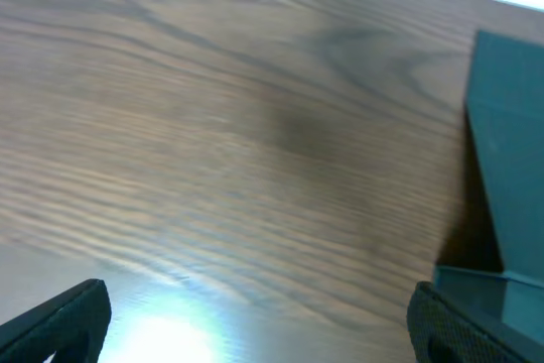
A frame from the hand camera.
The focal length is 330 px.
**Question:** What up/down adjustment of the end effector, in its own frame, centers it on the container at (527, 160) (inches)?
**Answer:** 1.4 in down.

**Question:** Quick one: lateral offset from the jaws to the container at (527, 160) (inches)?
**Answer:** 9.2 in to the right.

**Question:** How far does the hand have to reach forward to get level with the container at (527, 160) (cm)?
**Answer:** Approximately 19.0 cm.

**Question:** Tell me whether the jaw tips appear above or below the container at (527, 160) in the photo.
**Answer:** Below.

